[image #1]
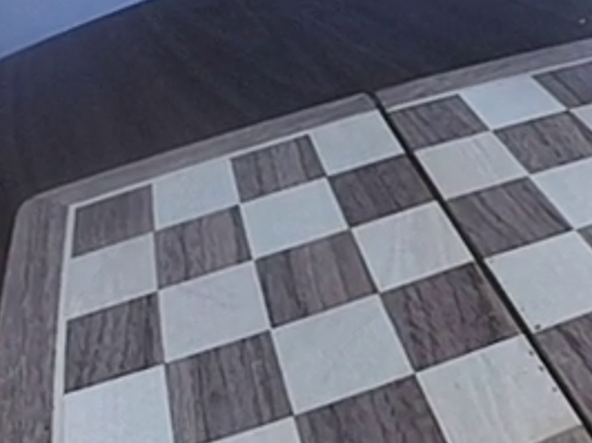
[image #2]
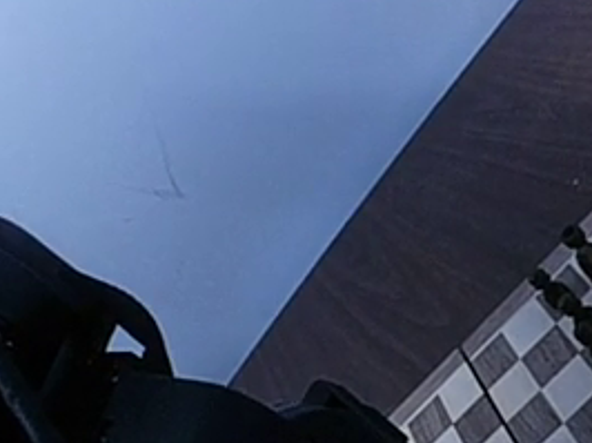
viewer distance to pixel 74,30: 71 centimetres
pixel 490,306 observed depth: 52 centimetres
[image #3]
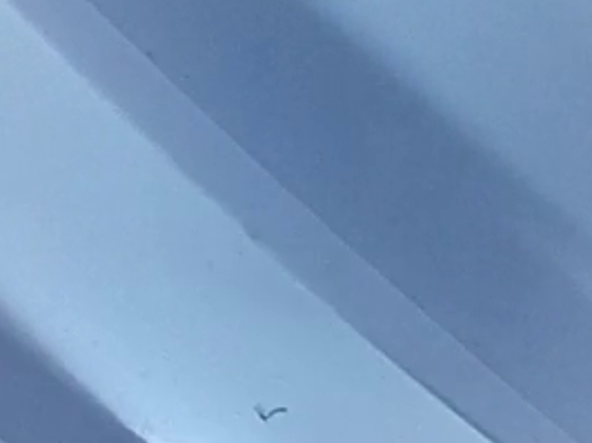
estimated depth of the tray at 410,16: 12 centimetres
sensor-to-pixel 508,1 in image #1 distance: 40 centimetres
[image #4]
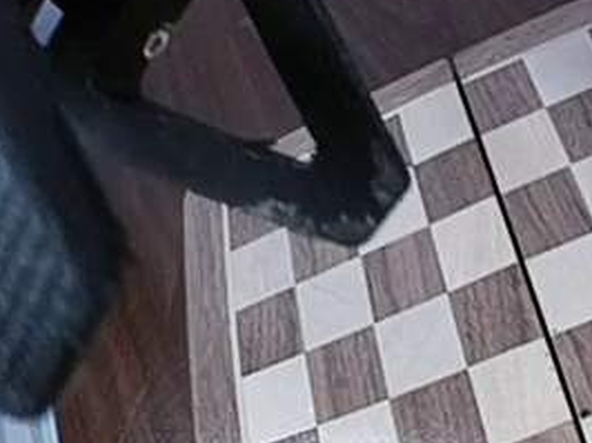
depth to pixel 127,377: 37 centimetres
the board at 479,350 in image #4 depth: 24 centimetres
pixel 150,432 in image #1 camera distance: 18 centimetres
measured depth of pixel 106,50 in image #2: 73 centimetres
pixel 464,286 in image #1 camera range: 19 centimetres
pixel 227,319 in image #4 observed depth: 31 centimetres
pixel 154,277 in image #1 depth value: 23 centimetres
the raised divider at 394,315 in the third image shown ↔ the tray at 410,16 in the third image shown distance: 5 centimetres
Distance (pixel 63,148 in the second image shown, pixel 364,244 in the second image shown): 31 centimetres
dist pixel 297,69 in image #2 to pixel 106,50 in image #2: 20 centimetres
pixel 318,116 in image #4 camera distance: 11 centimetres
